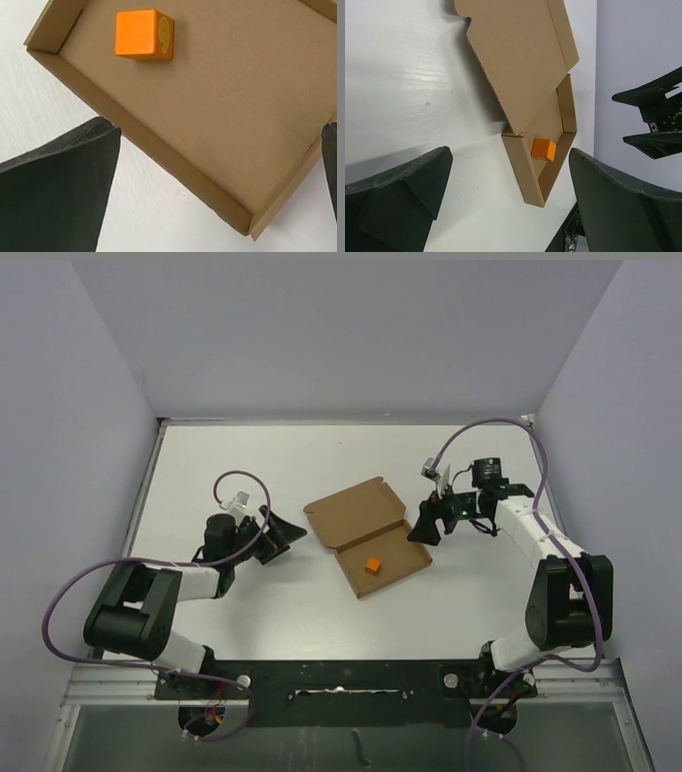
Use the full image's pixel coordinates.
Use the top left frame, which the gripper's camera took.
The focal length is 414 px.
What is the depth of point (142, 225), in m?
0.28
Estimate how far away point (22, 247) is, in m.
0.08
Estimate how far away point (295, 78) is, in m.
0.26
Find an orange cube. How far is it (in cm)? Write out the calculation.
Pixel: (144, 34)
Endpoints: (114, 35), (173, 35)
Span in pixels = 173 − 114 = 59 px
Actual span ≈ 3.8 cm
Distance from the camera = focal length × actual span / span in pixels = 414 × 3.8 / 59 = 26.7 cm
